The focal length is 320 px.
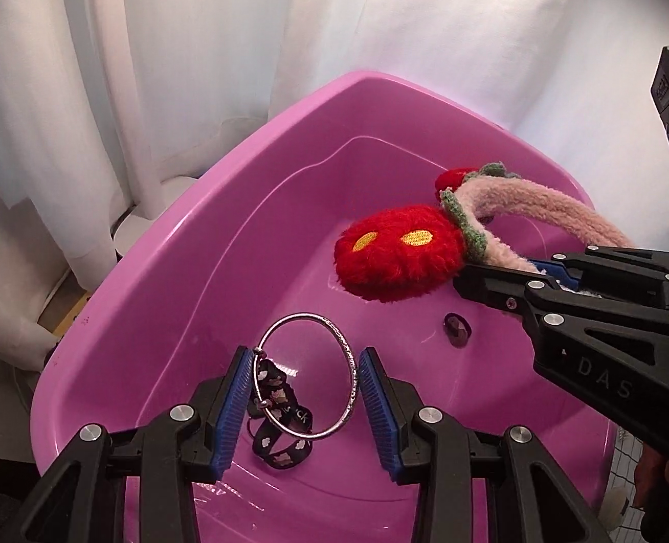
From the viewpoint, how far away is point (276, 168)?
175 mm

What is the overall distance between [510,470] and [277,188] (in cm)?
18.2

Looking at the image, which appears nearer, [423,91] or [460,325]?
[423,91]

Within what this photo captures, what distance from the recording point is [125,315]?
3.91 inches

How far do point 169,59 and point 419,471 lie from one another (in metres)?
0.331

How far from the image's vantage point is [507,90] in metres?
0.206

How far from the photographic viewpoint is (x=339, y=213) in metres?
0.335

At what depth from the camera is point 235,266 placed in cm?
17.6

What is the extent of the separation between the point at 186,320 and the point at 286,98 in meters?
0.241

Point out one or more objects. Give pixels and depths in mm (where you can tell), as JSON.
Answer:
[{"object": "red plush strawberry", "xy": [396, 261]}, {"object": "fluffy pink headband", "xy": [536, 204]}, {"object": "pink plastic tub", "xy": [183, 261], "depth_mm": 126}, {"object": "thin silver bangle", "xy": [306, 315]}, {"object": "black patterned band", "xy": [281, 439]}]

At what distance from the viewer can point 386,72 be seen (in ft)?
0.796

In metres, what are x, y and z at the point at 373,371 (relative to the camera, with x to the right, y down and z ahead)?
(0.014, 0.034, 0.104)

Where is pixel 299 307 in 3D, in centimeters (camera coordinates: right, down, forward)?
(-3.3, 3.4, 29.8)

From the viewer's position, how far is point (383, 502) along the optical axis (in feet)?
0.715

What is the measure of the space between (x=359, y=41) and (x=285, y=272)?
8.79 inches

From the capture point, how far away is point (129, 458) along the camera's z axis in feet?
0.186

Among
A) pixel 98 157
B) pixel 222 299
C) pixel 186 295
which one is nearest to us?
pixel 186 295
